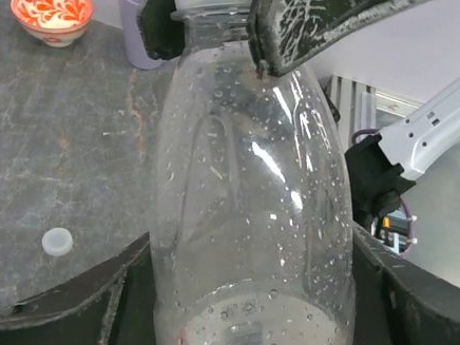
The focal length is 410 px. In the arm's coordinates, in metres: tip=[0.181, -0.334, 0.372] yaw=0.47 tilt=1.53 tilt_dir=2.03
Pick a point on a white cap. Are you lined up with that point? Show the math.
White cap: pixel (58, 241)
Where the gripper would land if it went straight down: (258, 230)
Error right in the picture ≈ -0.167 m
Error up in the picture ≈ 0.154 m, ignoring height (the point only appears below the landing spot because of the viewpoint)
Picture right, in the arm's axes = (cos(yaw), sin(yaw)) = (cos(0.47), sin(0.47)) = (0.892, 0.453)
Picture up, in the arm's axes = (-sin(yaw), cos(yaw)) = (-0.453, 0.892)
Move = error right × picture right + error up × picture up = -0.167 × (0.892, 0.453) + 0.154 × (-0.453, 0.892) = (-0.219, 0.062) m
Target = tip + move = (0.181, -0.334) + (-0.219, 0.062) = (-0.038, -0.272) m
Length of the move = √((-0.219)² + 0.062²) = 0.228 m
Lined up (within 0.02 m)? 0.228 ≥ 0.02, so no
